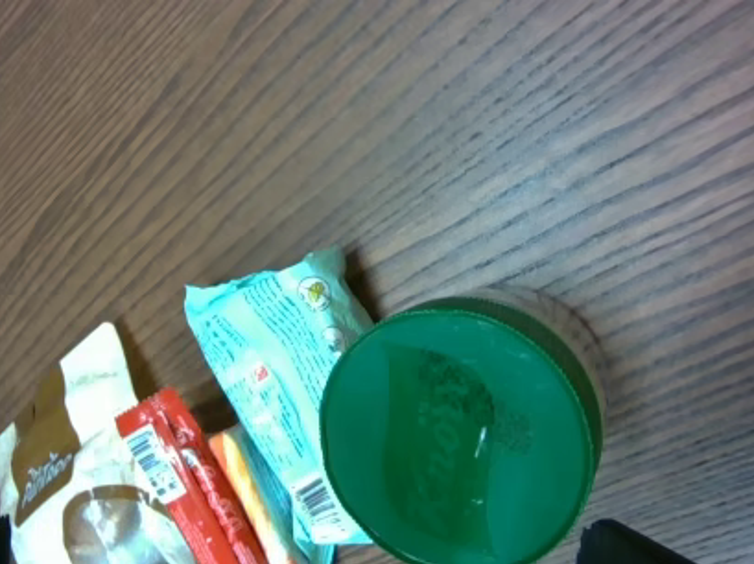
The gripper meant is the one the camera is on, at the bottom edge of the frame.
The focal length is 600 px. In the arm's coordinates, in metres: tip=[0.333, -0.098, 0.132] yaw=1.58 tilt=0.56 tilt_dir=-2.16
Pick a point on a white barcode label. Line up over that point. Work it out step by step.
White barcode label: at (146, 448)
Spot straight below the gripper: (405, 447)
Error right in the picture ≈ -0.124 m
Error up in the picture ≈ -0.034 m
Picture right, in the arm's axes = (cos(yaw), sin(yaw)) = (cos(1.58), sin(1.58)) = (-0.009, 1.000)
Picture up, in the arm's axes = (-sin(yaw), cos(yaw)) = (-1.000, -0.009)
Move = error right × picture right + error up × picture up = -0.124 × (-0.009, 1.000) + (-0.034) × (-1.000, -0.009) = (0.035, -0.124) m
Goal = tip + move = (0.333, -0.098) + (0.035, -0.124) = (0.368, -0.222) m
Length of the move = √(0.035² + (-0.124)²) = 0.129 m
Lined up before moving (within 0.02 m)? 0.129 ≥ 0.02, so no
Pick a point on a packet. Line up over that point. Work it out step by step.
Packet: at (277, 321)
Spot straight below the gripper: (405, 447)
Error right in the picture ≈ -0.068 m
Error up in the picture ≈ 0.022 m
Picture right, in the arm's axes = (cos(yaw), sin(yaw)) = (cos(1.58), sin(1.58)) = (-0.009, 1.000)
Picture up, in the arm's axes = (-sin(yaw), cos(yaw)) = (-1.000, -0.009)
Move = error right × picture right + error up × picture up = -0.068 × (-0.009, 1.000) + 0.022 × (-1.000, -0.009) = (-0.021, -0.068) m
Goal = tip + move = (0.333, -0.098) + (-0.021, -0.068) = (0.312, -0.166) m
Length of the move = √((-0.021)² + (-0.068)²) = 0.071 m
Lined up before moving (within 0.02 m)? 0.071 ≥ 0.02, so no
